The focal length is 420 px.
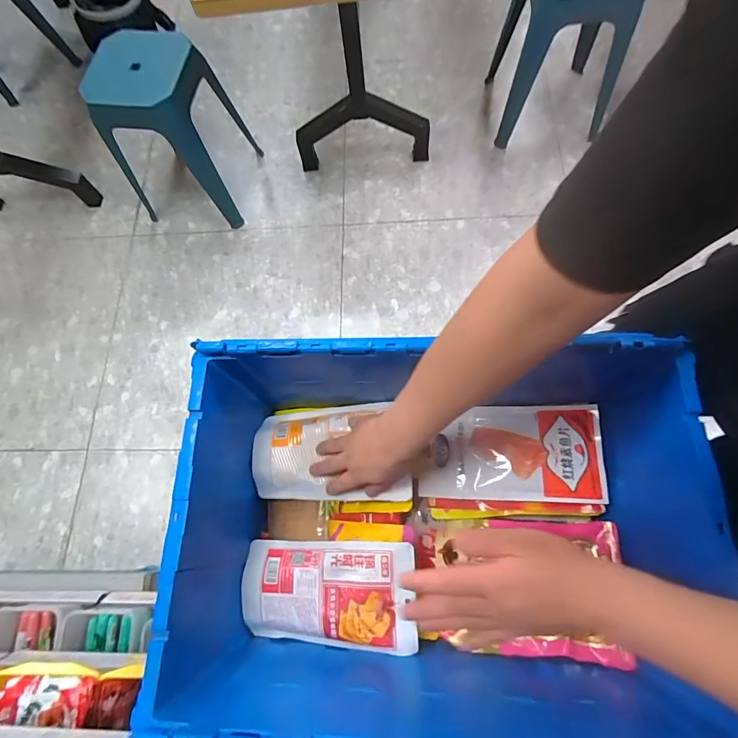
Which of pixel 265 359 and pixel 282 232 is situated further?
pixel 282 232

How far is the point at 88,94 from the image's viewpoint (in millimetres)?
1050

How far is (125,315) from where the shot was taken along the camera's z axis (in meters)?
1.397

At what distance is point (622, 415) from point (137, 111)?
137.1 cm

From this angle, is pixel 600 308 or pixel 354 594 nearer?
pixel 600 308

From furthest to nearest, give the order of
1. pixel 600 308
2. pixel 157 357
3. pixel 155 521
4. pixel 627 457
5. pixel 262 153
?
pixel 262 153 → pixel 157 357 → pixel 155 521 → pixel 627 457 → pixel 600 308

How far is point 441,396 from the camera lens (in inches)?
16.41

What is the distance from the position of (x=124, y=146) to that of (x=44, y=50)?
0.572m

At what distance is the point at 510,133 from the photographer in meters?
1.412

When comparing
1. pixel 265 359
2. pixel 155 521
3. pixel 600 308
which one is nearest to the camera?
pixel 600 308

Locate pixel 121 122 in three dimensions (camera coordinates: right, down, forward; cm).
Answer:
(-67.8, -67.6, 113.8)

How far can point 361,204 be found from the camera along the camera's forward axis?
56.76 inches

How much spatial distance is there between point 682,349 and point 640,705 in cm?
38.6

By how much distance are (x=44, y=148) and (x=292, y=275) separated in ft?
3.248

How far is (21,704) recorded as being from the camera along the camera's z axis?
0.640 metres

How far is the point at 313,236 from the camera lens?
1.426 metres

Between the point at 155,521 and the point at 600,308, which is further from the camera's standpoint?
the point at 155,521

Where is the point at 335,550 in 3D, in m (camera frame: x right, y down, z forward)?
(-0.047, 0.256, 0.587)

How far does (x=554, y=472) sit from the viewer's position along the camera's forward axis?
1.997ft

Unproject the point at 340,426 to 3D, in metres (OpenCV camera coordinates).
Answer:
(-0.044, 0.089, 0.641)

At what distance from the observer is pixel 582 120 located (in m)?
1.434

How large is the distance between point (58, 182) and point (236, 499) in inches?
56.76

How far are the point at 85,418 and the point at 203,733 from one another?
1.147 m
